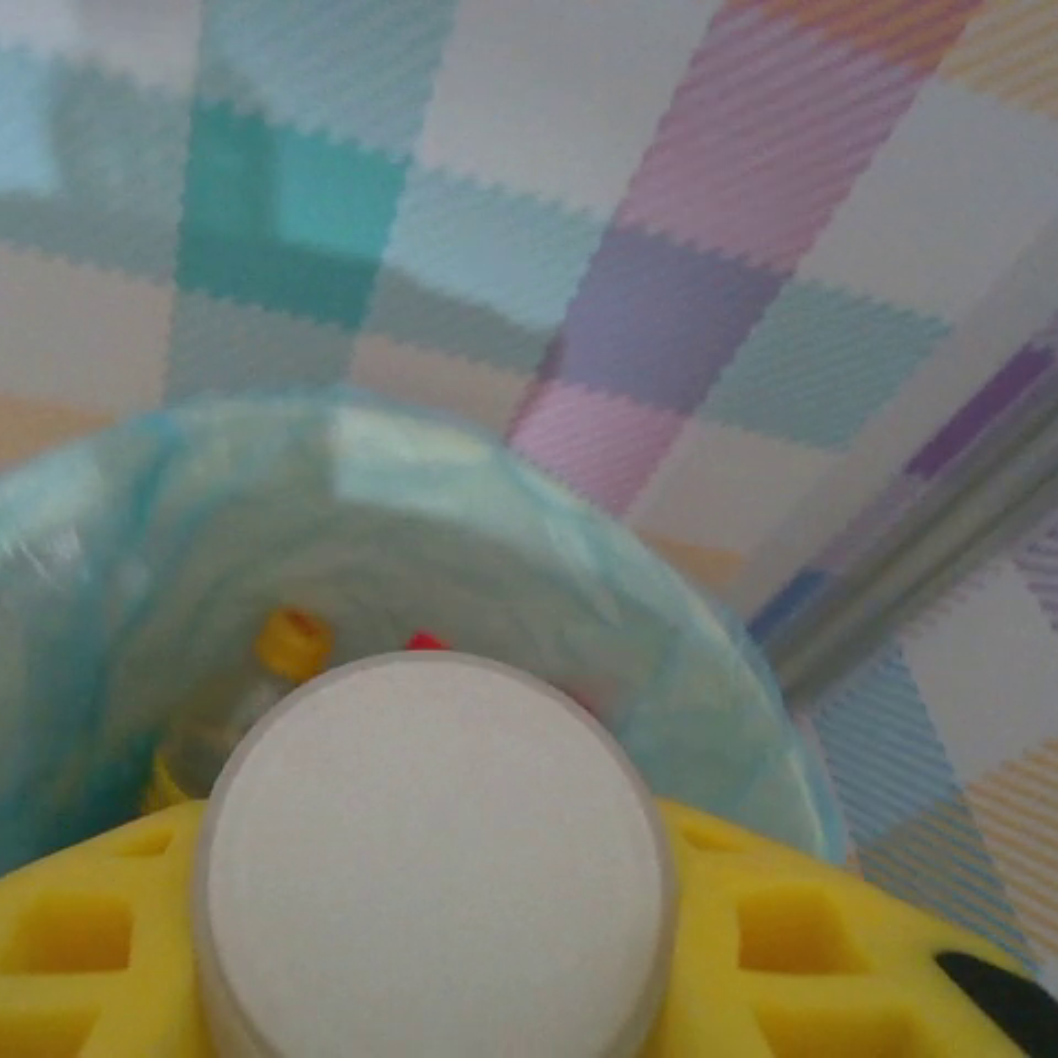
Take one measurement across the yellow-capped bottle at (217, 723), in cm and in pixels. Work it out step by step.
True span ≈ 11.2 cm
Opposite edges: (143, 806), (317, 615)
Span in pixels = √((317 - 143)² + (806 - 615)²) = 258 px
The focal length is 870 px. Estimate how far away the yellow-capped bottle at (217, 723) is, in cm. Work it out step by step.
Distance = focal length × true span / span in pixels = 870 × 11.2 / 258 = 37.8 cm
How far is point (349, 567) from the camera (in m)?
0.329
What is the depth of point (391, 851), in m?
0.063
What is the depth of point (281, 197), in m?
0.360
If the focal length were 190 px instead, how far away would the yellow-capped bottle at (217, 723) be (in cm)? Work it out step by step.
Distance = focal length × true span / span in pixels = 190 × 11.2 / 258 = 8.2 cm
